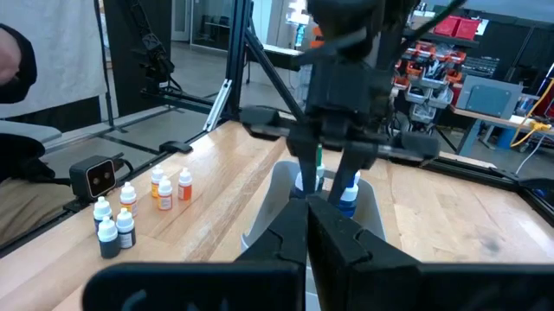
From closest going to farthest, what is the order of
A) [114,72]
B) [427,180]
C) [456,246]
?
[456,246] → [427,180] → [114,72]

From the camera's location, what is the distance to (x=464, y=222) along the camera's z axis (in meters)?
0.489

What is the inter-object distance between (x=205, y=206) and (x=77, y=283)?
173mm

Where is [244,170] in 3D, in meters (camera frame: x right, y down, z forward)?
(-0.064, 0.026, 0.529)

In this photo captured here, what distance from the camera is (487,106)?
6.452ft

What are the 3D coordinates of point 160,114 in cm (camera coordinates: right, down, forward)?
(-126.4, -45.6, 299.7)

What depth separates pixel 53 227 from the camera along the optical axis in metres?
0.328

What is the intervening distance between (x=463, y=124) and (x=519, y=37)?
2413 mm

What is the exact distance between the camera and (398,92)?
6.944 ft

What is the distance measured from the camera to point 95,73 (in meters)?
2.308

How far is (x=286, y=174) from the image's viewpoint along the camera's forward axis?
0.408 meters

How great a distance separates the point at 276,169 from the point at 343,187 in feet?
0.500

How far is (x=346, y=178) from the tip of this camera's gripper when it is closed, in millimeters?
150

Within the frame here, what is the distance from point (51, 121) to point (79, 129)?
0.236 meters

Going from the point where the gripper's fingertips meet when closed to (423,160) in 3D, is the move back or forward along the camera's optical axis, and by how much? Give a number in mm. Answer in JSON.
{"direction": "forward", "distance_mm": 126}

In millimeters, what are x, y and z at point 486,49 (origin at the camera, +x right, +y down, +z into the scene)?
(2727, -1405, 3624)

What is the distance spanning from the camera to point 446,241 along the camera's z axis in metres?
0.431

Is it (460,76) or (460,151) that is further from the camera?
(460,151)

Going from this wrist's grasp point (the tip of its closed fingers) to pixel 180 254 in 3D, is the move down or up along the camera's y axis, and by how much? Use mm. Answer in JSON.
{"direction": "down", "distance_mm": 95}

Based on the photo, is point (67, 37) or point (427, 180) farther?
point (67, 37)

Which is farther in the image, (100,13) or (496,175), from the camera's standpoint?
(100,13)

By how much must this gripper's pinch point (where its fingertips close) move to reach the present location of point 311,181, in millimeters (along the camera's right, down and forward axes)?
(20, 5, 154)

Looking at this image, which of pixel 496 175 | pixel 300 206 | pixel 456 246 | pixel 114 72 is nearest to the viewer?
pixel 300 206

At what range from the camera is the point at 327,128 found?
0.250 metres

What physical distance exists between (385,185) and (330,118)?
37.6cm

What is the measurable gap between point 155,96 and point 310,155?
0.686 meters

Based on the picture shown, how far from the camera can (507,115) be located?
76.80 inches
